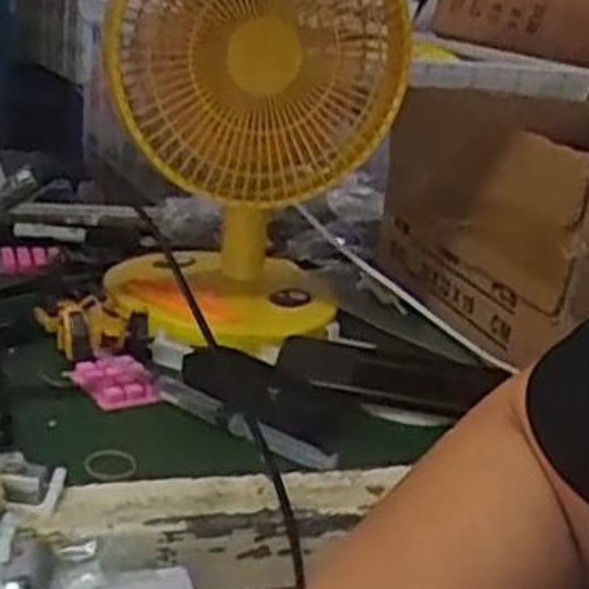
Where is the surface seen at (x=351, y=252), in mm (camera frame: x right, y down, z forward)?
(54, -40, 926)

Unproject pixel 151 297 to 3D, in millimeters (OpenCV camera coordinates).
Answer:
(-111, 3, 743)

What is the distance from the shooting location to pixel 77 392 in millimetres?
634

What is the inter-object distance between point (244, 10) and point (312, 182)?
0.441 feet

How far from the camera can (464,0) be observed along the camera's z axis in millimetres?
1775

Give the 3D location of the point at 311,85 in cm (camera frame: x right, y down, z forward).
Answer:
(1.2, -14.9, 68.8)

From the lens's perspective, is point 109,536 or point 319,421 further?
point 319,421

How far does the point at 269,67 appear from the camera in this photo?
67.0 cm

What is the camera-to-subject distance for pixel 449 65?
4.853 feet

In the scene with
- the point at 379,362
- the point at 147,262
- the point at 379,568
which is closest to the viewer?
the point at 379,568

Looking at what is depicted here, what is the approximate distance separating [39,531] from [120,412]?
0.518 feet

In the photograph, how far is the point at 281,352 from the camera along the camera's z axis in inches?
27.79

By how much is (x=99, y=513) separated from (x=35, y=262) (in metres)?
0.405

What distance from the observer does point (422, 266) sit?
33.49 inches

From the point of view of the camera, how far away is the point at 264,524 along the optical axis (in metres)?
0.510

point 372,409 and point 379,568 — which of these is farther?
point 372,409

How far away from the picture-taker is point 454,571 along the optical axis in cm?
34.8

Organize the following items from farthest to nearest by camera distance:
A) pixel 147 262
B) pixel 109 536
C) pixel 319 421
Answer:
pixel 147 262 → pixel 319 421 → pixel 109 536

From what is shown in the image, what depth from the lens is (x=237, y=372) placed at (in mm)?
660

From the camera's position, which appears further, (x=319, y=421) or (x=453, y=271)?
(x=453, y=271)

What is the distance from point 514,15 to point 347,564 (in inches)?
62.83

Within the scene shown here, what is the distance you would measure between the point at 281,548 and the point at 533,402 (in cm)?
18.4

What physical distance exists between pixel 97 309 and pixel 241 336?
10.9cm
